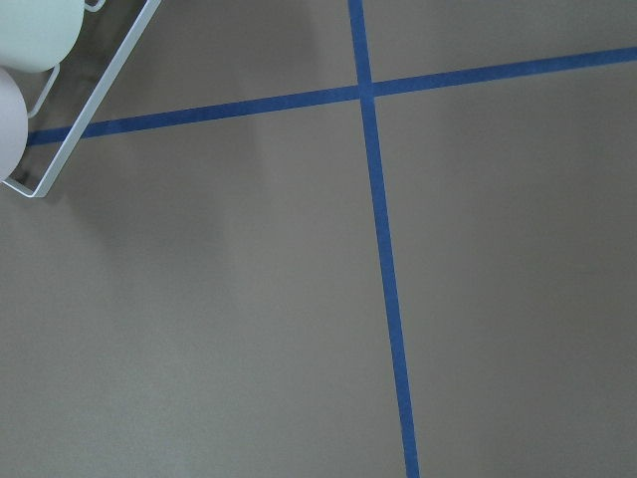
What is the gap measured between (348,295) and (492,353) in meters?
0.118

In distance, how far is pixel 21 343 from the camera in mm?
355

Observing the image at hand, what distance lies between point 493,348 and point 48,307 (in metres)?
0.340

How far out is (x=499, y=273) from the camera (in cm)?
34.6

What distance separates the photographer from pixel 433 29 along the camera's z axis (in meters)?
0.328

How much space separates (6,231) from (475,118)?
0.357 metres

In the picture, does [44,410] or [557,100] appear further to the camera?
[44,410]

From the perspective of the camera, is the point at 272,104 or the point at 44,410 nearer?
the point at 272,104

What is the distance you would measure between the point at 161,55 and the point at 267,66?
0.249 feet

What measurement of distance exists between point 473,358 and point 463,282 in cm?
6.0

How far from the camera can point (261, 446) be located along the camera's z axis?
361 millimetres

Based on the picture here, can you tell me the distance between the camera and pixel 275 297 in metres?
0.349

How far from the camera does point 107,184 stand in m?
0.342

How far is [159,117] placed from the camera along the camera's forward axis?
33.6 cm

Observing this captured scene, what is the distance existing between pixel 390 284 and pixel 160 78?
0.225 m

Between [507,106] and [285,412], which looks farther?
[285,412]

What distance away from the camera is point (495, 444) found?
0.359 metres

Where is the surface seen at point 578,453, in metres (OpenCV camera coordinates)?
(0.203, 0.165, 0.360)

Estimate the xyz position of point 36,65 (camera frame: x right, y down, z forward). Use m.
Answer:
(-0.149, -0.093, 0.243)

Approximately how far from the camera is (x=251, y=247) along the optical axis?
345 millimetres

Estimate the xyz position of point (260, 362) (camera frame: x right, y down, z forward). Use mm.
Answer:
(-45, 93, 355)
